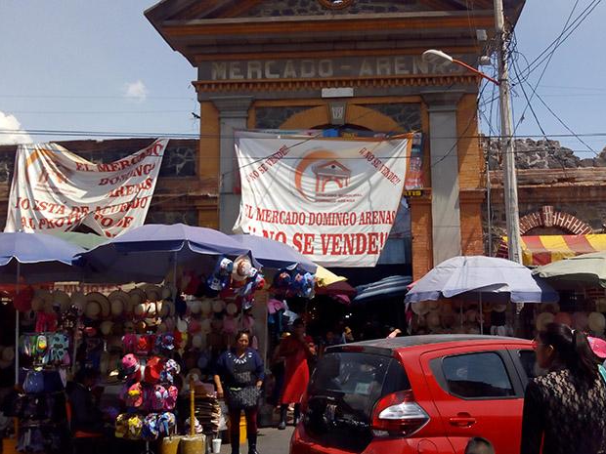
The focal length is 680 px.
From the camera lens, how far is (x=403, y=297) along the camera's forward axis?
1568 cm

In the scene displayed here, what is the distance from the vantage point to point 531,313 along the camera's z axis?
494 inches

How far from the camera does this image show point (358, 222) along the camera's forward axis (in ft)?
48.7

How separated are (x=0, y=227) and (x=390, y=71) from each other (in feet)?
31.5

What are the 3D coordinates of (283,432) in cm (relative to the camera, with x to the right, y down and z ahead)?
(-31, 332, 1109)

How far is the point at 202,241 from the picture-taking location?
8.82m

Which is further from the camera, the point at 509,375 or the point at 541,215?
the point at 541,215

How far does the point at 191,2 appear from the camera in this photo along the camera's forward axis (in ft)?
51.3

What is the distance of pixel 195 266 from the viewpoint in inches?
405

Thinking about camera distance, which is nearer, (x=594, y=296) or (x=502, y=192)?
(x=594, y=296)

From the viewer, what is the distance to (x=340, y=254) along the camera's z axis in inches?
578

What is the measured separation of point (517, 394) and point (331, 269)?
10.3 metres

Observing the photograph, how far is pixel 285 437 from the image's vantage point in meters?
10.5

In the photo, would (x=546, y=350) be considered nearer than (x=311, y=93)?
Yes

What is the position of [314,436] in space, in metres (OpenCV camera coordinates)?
(0.09, 1.67, 5.45)

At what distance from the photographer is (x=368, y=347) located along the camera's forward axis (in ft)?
17.8

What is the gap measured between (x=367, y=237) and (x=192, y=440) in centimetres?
717

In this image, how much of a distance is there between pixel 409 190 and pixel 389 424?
10.7 m

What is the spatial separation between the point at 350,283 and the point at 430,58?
6.04m

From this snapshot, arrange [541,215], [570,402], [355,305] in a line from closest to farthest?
[570,402]
[541,215]
[355,305]

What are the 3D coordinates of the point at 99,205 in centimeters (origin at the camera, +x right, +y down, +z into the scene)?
(-451, -48, 1520)

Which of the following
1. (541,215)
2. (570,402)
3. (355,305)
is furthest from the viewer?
(355,305)

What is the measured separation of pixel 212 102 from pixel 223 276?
7.56 metres
